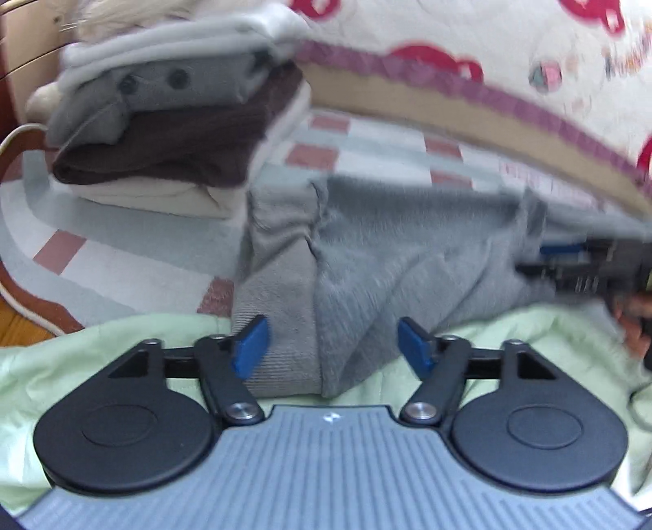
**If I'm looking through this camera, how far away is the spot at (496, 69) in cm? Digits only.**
43.2

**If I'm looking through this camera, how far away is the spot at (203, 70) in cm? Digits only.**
20.5

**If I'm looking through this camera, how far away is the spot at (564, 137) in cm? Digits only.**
47.6

